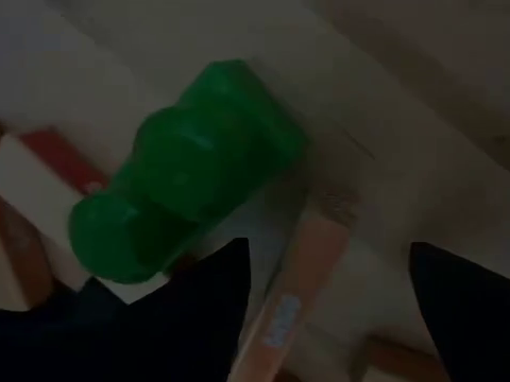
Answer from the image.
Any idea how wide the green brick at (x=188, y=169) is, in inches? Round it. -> approximately 1 in
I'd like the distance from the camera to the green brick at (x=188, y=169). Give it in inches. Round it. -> approximately 3 in
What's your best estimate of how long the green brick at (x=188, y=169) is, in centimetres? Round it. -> approximately 7 cm
